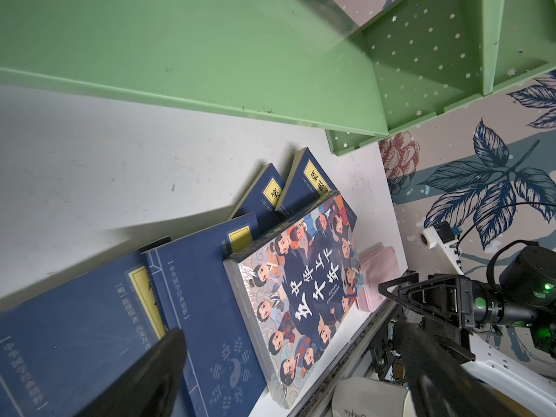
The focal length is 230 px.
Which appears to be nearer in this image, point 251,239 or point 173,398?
point 173,398

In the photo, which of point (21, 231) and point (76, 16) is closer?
point (76, 16)

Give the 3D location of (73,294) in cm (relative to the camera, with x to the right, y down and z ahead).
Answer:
(-14.7, 5.8, 18.1)

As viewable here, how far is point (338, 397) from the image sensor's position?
35.5 centimetres

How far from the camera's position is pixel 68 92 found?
0.352 feet

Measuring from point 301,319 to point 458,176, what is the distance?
0.648m

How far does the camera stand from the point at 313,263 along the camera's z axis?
327 millimetres

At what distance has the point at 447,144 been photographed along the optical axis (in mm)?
657

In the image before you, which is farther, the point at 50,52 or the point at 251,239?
the point at 251,239

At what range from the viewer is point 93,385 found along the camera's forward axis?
0.591 ft

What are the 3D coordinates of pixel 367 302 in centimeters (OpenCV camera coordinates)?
(17.6, 17.1, 45.0)

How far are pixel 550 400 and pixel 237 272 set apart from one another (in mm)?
595

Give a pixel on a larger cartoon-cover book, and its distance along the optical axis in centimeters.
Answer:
[300, 285], 30.3 centimeters

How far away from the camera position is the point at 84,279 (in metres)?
0.186

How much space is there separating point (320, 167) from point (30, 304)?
0.367m

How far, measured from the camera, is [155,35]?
132 millimetres

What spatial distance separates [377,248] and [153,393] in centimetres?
58.3

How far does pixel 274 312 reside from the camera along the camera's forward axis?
10.46 inches

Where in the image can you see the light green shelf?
[177, 54]
